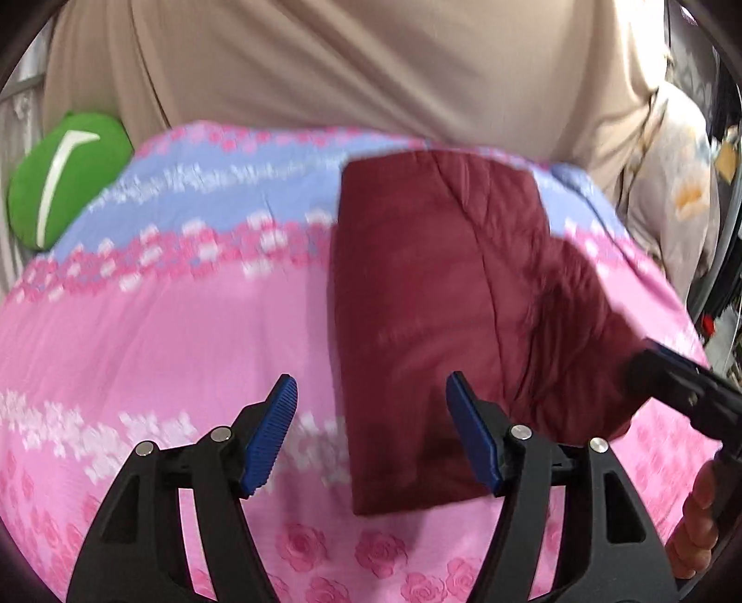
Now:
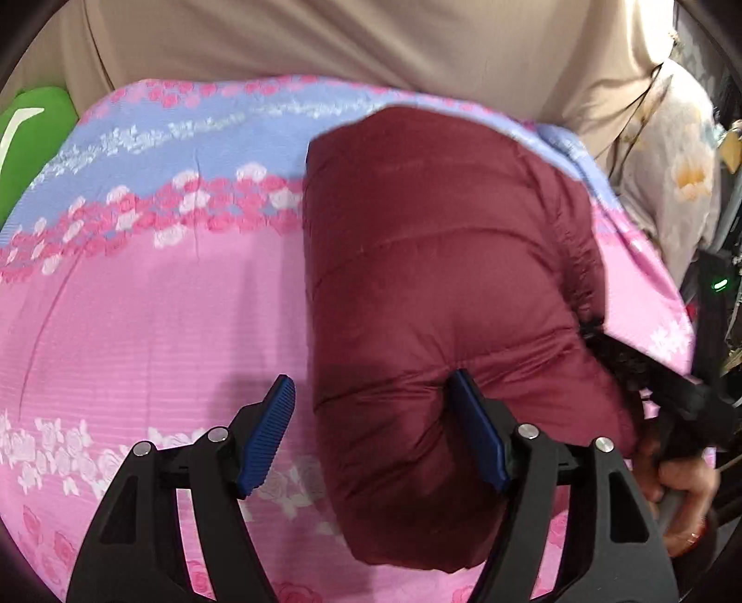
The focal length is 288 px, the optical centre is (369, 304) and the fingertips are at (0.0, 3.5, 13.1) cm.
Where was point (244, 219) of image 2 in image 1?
[321, 258]
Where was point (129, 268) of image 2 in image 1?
[219, 292]
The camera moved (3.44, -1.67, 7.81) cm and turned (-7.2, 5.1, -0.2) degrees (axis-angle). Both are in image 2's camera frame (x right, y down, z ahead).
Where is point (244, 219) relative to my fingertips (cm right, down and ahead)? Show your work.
In image 1: (321, 258)
Lens distortion: too large to triangulate
Estimated depth: about 25.6 cm
Right of the camera: about -12.4 cm
Down from the camera: about -8.4 cm
From the fingertips = (right, down, depth) - fingertips = (-12.4, -8.4, 25.6) - (0.0, 3.5, 13.1) = (-12.4, -11.9, 12.5) cm
Between the fingers? no
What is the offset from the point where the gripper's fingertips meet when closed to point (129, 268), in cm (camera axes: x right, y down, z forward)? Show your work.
In image 1: (219, 292)
Lens distortion: too large to triangulate
Estimated depth: about 20.0 cm
Right of the camera: about -22.8 cm
Down from the camera: about -3.4 cm
From the fingertips = (right, down, depth) - fingertips = (-22.8, -3.4, 20.0) - (0.0, 3.5, 13.1) = (-22.8, -6.9, 6.9) cm
Between the fingers? no
